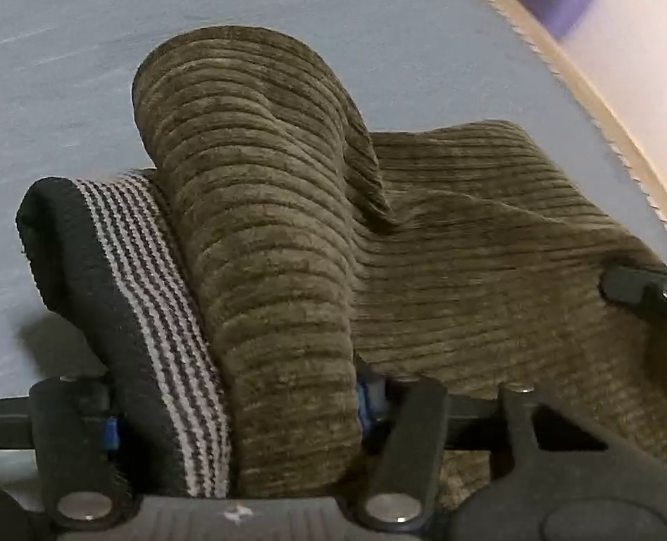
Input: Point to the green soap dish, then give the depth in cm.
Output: Can't see any green soap dish.
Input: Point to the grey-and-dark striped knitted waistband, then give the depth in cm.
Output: (144, 319), 10.7 centimeters
